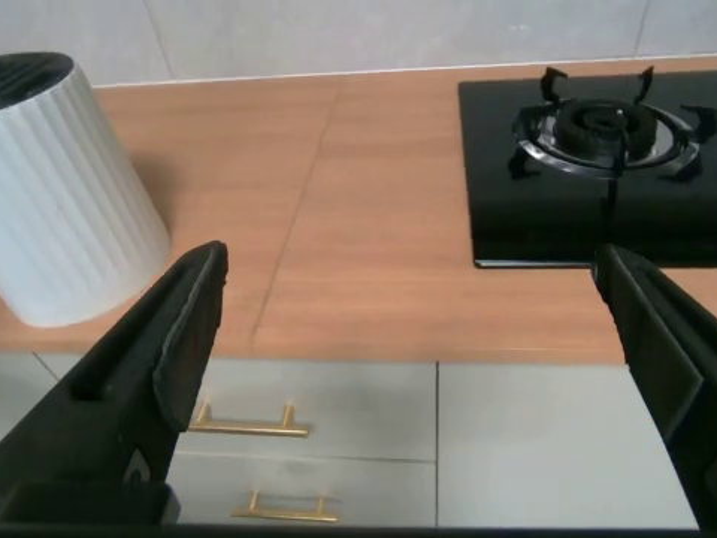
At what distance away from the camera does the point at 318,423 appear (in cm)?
59.2

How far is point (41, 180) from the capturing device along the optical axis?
1.262ft

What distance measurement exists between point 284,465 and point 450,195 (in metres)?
0.442

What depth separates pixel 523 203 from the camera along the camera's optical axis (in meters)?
0.513

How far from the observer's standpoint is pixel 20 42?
0.907 metres

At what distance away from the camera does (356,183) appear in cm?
57.9

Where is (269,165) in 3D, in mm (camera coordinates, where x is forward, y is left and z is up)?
(631, 114, 134)

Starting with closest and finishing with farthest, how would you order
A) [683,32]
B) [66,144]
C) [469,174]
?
1. [66,144]
2. [469,174]
3. [683,32]

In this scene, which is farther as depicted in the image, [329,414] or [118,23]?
[118,23]

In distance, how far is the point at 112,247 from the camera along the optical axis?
451mm

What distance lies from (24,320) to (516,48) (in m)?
0.810

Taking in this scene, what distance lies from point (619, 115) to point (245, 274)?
0.483 m

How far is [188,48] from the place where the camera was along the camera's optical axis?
888mm

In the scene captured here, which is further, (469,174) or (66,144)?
(469,174)

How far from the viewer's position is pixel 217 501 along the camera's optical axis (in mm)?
815

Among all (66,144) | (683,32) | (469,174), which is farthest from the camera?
(683,32)

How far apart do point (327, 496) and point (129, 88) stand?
777 millimetres

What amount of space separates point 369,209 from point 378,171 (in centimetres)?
7.7

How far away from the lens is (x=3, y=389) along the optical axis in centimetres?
57.1

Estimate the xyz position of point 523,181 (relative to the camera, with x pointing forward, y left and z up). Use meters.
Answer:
(0.541, -0.185, 0.098)

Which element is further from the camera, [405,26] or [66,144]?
[405,26]

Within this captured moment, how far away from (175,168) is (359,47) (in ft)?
1.327

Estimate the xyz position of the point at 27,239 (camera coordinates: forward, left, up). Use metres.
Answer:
(0.403, 0.268, 0.024)
